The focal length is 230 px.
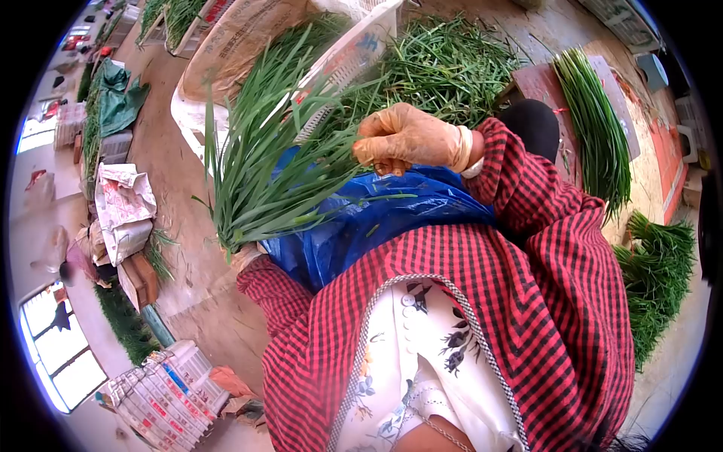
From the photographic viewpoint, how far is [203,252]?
1058 mm

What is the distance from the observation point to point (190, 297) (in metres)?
1.210

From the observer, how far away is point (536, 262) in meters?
0.183

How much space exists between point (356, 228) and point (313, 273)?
0.109 meters

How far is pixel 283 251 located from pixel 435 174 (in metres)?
0.320

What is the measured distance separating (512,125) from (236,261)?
0.593m

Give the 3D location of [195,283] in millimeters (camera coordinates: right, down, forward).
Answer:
(-1082, 347, 1158)

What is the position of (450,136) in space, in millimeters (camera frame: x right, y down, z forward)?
(84, -91, 204)

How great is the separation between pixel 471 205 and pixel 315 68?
0.406 metres

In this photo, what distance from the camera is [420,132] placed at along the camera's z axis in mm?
208

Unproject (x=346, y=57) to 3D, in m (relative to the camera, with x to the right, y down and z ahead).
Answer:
(-0.043, -0.417, 0.446)

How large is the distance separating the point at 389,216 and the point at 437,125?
7.25 inches

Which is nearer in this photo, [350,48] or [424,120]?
[424,120]

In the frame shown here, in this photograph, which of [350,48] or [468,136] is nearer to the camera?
[468,136]

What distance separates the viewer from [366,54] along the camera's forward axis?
495mm

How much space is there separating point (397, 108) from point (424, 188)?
214 mm

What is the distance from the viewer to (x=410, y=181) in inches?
17.24

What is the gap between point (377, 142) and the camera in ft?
0.734

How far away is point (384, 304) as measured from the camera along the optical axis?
0.718 ft

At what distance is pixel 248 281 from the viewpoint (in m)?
0.390
